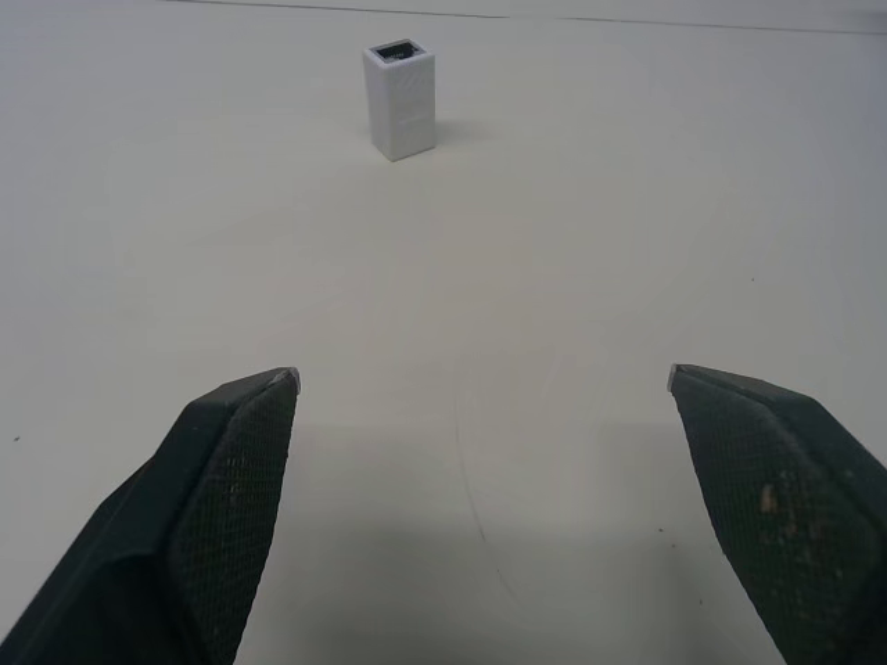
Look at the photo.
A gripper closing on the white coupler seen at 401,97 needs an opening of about 2.4 centimetres.
